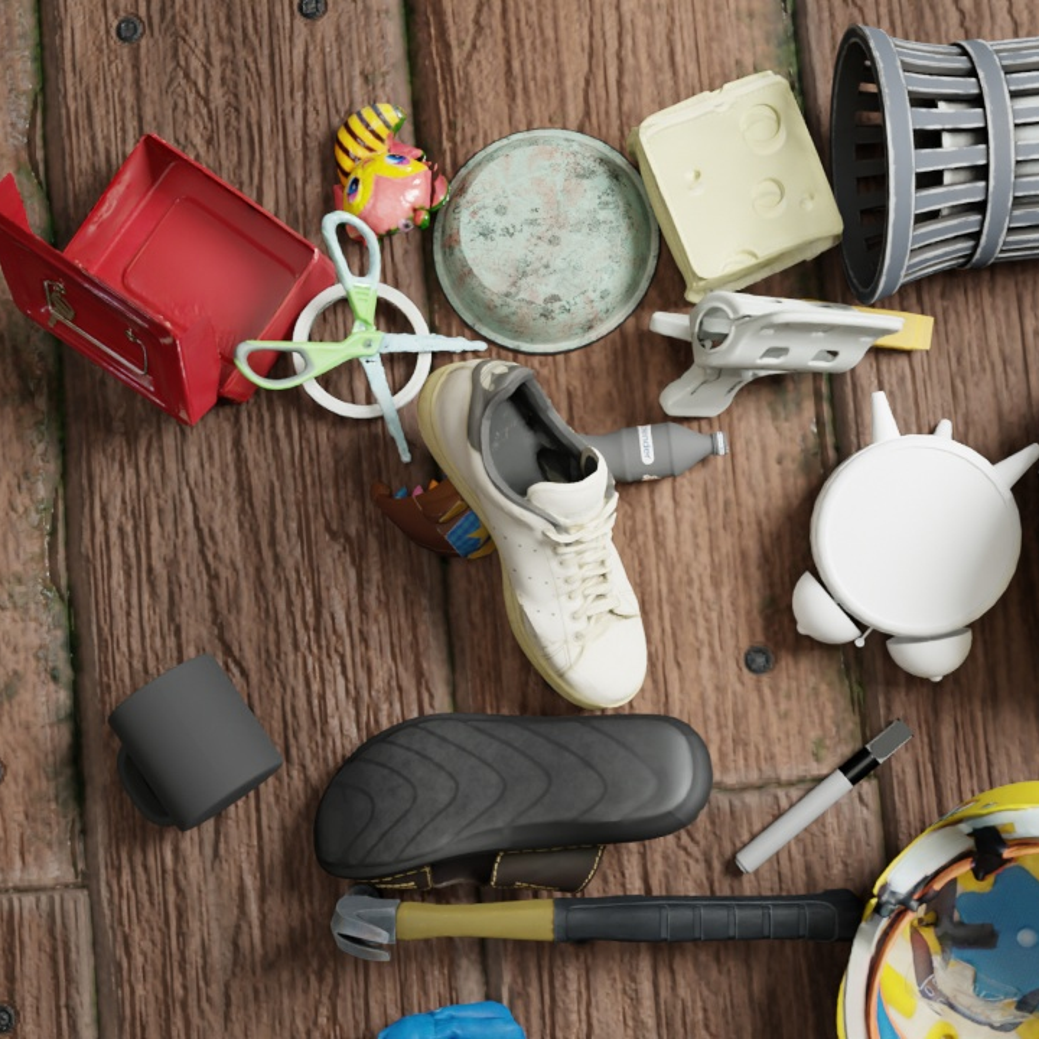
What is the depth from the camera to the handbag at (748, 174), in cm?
85.4
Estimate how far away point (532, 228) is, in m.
0.87
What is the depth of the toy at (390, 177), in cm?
89.7
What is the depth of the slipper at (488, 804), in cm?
84.7
